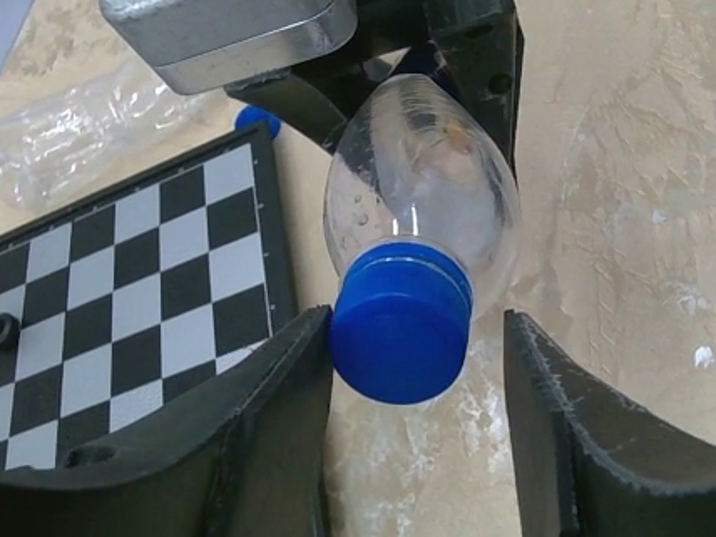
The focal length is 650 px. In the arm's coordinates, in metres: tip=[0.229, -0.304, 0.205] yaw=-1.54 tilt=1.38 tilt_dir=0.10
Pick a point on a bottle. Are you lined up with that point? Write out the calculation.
Bottle: at (420, 204)
Going straight down, the gripper lands at: (416, 330)
Error right in the image ≈ 0.001 m
Error up in the image ≈ 0.031 m
Image right, in the arm's axes = (cos(yaw), sin(yaw)) = (cos(-1.54), sin(-1.54)) = (0.031, -1.000)
Image up, in the arm's axes = (-sin(yaw), cos(yaw)) = (1.000, 0.031)
Move = error right * image right + error up * image up = 0.001 * (0.031, -1.000) + 0.031 * (1.000, 0.031) = (0.031, 0.000) m
New position = tip + move = (0.229, -0.304) + (0.031, 0.000) = (0.260, -0.304) m
Length of the move = sqrt(0.031^2 + 0.000^2) = 0.031 m
Lined up (within 0.02 m)? 0.031 >= 0.02, so no
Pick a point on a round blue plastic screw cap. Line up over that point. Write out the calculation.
Round blue plastic screw cap: at (246, 121)
Going straight down, the gripper lands at: (416, 330)
Error right in the image ≈ -0.199 m
Error up in the image ≈ 0.236 m
Image right, in the arm's axes = (cos(yaw), sin(yaw)) = (cos(-1.54), sin(-1.54)) = (0.031, -1.000)
Image up, in the arm's axes = (-sin(yaw), cos(yaw)) = (1.000, 0.031)
Move = error right * image right + error up * image up = -0.199 * (0.031, -1.000) + 0.236 * (1.000, 0.031) = (0.230, 0.206) m
New position = tip + move = (0.229, -0.304) + (0.230, 0.206) = (0.459, -0.098) m
Length of the move = sqrt(0.230^2 + 0.206^2) = 0.309 m
Lined up already (within 0.02 m)? 0.309 >= 0.02, so no
